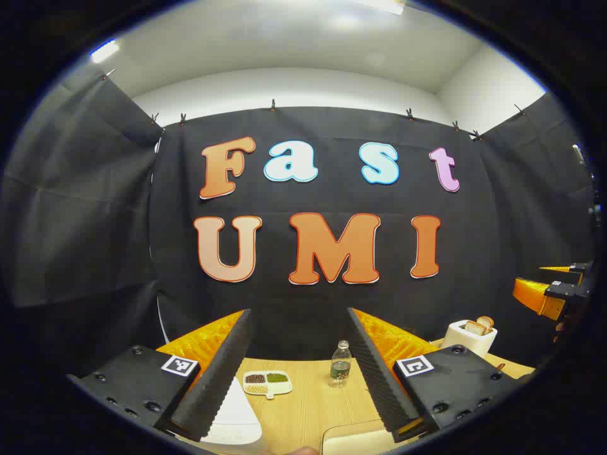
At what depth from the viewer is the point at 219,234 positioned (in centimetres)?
83.4

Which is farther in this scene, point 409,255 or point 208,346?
point 409,255

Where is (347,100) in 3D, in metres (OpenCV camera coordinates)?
(0.262, -0.846, 0.949)

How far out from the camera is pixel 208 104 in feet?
3.171

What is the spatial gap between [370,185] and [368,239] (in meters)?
0.258

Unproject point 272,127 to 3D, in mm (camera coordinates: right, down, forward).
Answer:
(-153, -573, 901)

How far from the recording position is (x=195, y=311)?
0.813 m

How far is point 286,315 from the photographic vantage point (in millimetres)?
752

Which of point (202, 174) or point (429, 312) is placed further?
point (202, 174)

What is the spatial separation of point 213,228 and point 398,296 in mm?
851

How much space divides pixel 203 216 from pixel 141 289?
0.532 metres

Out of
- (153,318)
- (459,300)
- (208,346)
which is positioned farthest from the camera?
(153,318)

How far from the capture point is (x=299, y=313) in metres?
0.751

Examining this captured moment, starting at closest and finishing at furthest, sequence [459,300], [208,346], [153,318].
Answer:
[208,346]
[459,300]
[153,318]

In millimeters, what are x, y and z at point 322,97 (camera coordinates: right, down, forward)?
(116, -885, 967)

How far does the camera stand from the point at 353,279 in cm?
75.4

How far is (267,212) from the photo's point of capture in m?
0.828

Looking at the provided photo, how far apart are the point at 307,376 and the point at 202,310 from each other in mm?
596

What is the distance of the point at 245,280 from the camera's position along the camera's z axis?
79.1cm

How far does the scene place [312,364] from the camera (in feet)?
2.138

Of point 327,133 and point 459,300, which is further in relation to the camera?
point 327,133

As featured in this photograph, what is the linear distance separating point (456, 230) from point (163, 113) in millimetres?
1889

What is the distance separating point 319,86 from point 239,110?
21.02 inches
